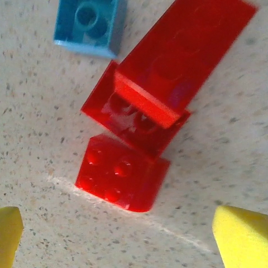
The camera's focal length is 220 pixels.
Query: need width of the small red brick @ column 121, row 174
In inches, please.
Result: 1.3 in
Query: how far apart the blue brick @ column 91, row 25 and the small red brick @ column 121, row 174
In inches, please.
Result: 3.2 in
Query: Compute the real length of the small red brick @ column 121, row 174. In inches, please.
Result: 1.9 in
